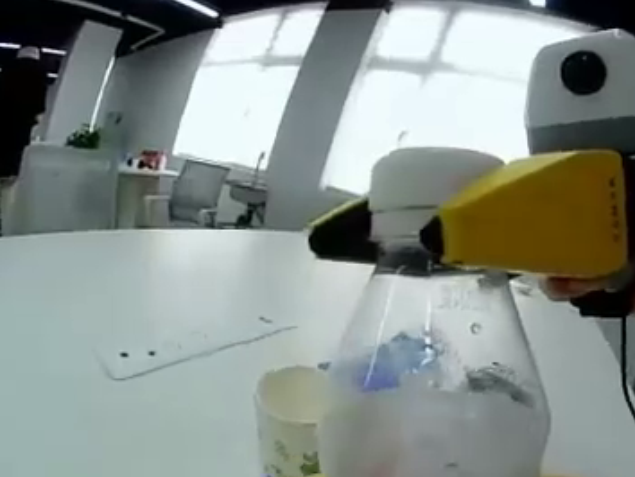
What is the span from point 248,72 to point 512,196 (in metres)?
4.219

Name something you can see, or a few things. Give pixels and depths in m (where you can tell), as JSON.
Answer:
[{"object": "paper cup", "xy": [289, 425], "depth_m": 0.194}, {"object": "white power strip", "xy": [194, 348], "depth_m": 0.411}, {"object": "white table", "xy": [42, 425]}]

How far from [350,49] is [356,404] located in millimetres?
3347

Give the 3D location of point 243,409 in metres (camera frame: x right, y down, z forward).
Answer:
(-0.076, 0.150, 0.320)

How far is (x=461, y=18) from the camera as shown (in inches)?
98.76

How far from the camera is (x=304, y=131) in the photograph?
3168 mm

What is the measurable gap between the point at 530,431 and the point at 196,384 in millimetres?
342

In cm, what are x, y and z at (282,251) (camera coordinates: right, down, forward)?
(-9.7, 3.5, 104.8)

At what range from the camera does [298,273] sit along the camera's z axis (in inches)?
33.50

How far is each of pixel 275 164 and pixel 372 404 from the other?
335.4 centimetres

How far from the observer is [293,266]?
2.997 ft

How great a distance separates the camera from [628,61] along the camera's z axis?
109mm

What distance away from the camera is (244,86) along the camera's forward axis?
3.791 m

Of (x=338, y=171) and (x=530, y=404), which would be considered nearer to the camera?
(x=530, y=404)

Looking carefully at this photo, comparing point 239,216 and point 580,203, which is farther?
point 239,216

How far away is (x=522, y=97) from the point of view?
7.285 ft

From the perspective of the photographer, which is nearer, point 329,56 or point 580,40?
point 580,40

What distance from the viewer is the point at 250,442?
276 mm
